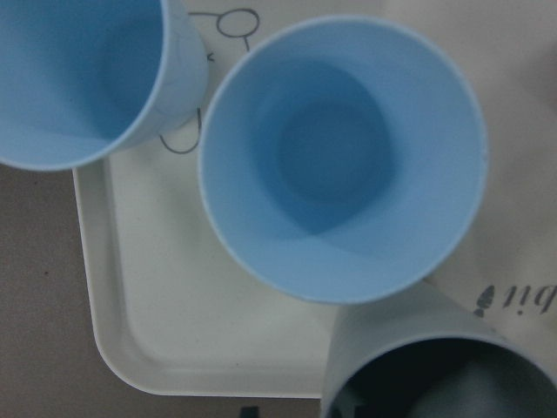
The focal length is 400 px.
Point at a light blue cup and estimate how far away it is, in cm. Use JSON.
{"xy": [343, 165], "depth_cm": 18.7}
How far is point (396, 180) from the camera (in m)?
0.163
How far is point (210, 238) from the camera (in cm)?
20.2
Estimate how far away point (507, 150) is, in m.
0.183
